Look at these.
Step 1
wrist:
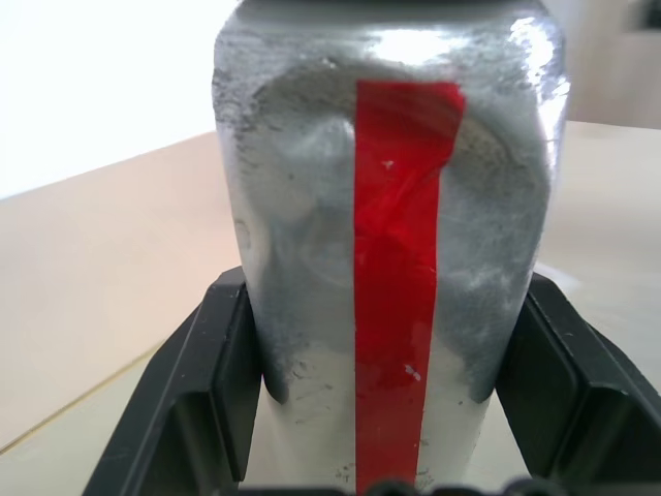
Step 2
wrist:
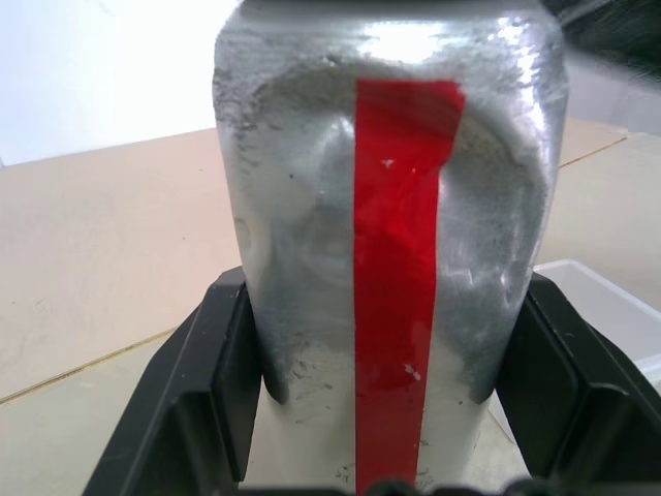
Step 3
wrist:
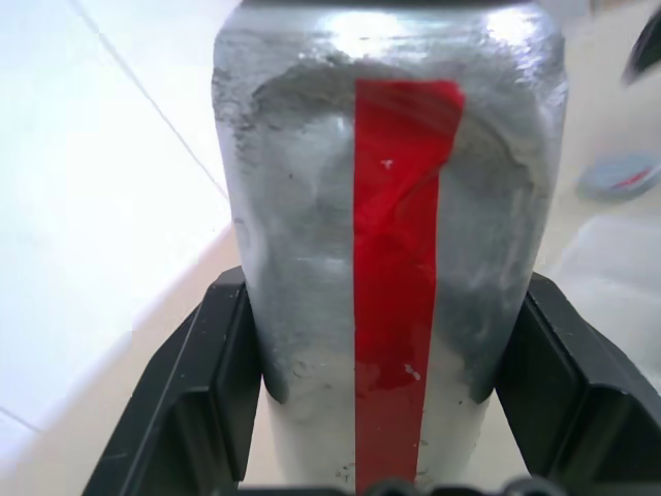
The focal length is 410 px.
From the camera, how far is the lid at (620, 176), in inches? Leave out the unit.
12
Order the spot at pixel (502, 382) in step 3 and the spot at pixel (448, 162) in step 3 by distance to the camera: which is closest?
spot at pixel (448, 162) in step 3
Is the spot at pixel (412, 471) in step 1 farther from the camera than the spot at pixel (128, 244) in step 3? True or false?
false
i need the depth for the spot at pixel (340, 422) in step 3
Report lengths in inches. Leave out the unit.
3
